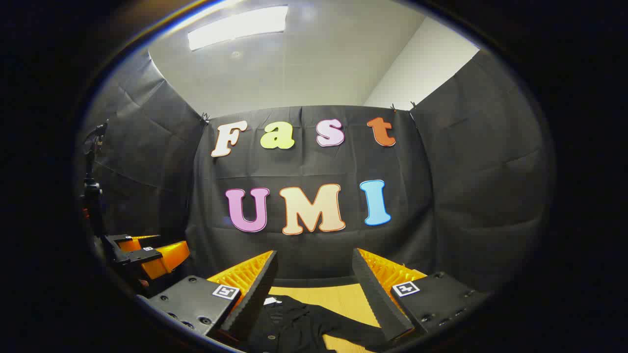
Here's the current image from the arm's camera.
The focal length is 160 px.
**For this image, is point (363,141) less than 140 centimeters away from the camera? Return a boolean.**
true

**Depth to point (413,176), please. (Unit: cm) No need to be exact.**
90 centimeters

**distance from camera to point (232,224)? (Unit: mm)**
880 millimeters

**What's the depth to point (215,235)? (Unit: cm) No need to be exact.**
87 centimeters

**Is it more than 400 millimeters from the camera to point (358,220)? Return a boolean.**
true

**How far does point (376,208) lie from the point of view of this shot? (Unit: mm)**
874 millimeters

